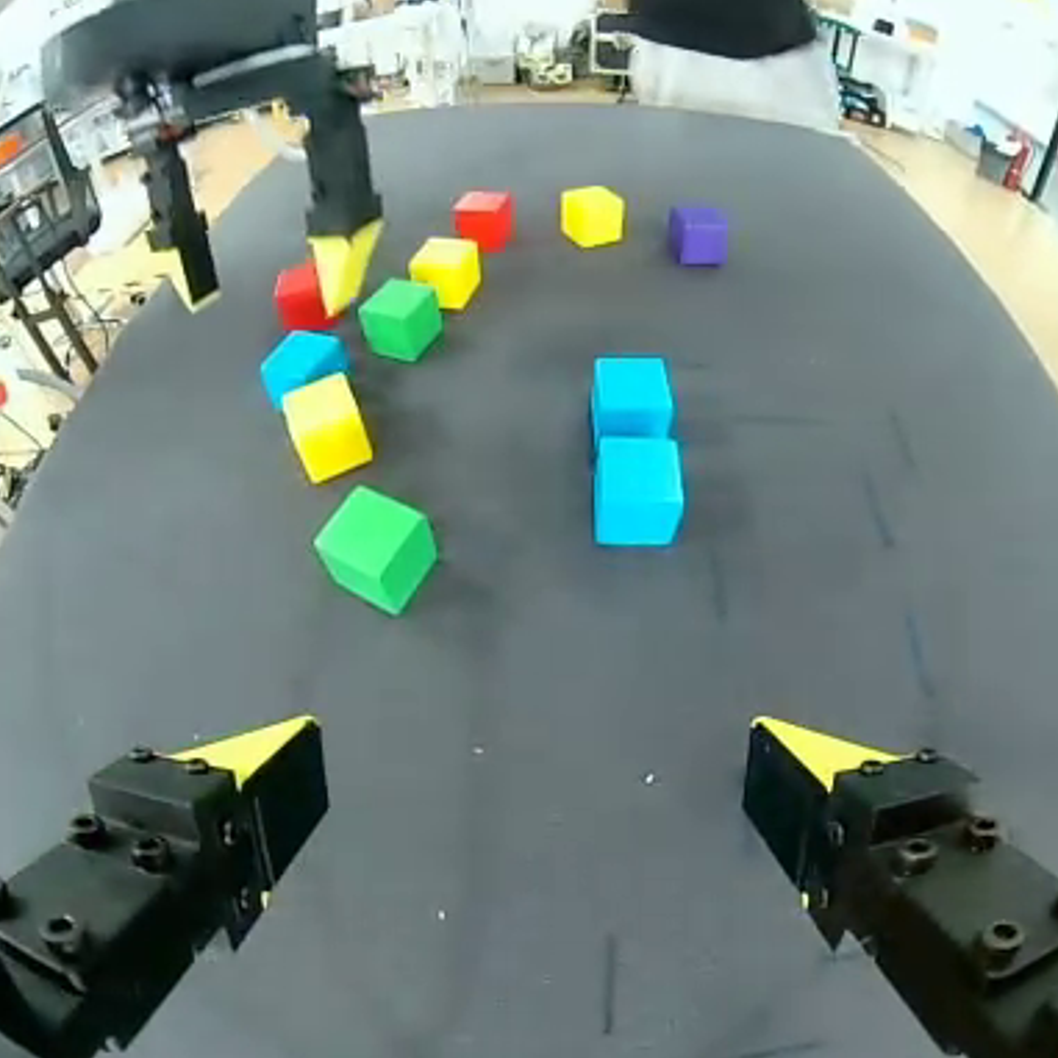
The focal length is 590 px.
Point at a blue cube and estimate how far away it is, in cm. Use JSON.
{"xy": [640, 498], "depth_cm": 20.6}
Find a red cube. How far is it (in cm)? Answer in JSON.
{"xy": [479, 215], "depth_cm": 33.3}
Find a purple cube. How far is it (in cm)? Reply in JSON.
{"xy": [695, 229], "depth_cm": 32.4}
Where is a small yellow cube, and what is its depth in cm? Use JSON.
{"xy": [326, 423], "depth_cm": 22.5}
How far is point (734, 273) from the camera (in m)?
0.343
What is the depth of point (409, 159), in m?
0.462
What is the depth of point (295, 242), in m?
0.376
